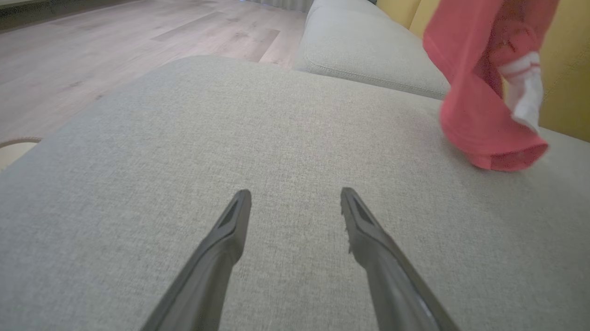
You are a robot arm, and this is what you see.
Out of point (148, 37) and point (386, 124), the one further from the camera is point (148, 37).
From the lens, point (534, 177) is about 26.0 cm away.
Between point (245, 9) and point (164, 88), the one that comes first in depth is point (164, 88).
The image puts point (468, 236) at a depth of 18.8 cm.
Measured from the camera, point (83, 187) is 17.4 cm away.
